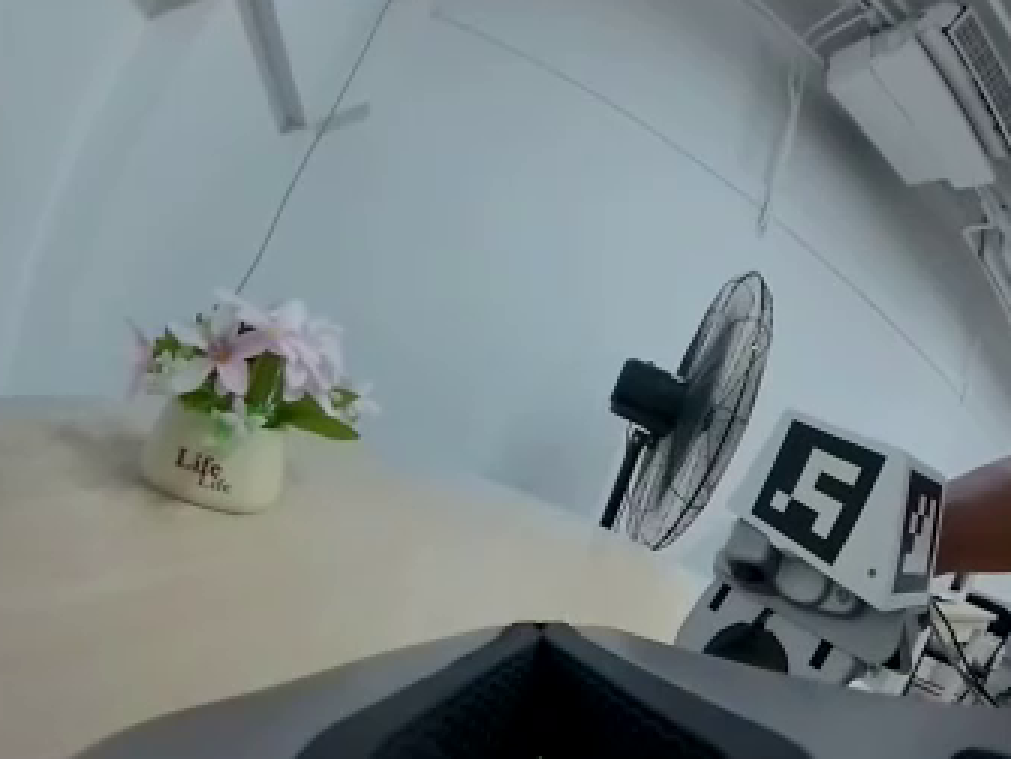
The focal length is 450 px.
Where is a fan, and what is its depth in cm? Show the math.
Pixel: (690, 420)
Endpoints: (616, 382), (745, 424)
Size in the image = √((745 − 616)² + (424 − 382)²) = 136 px
Physical size ≈ 34.5 cm
Depth = focal length × physical size ÷ size in the image = 450 × 34.5 ÷ 136 = 114.2 cm
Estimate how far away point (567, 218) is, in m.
1.679
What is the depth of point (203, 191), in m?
0.894
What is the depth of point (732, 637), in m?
0.211
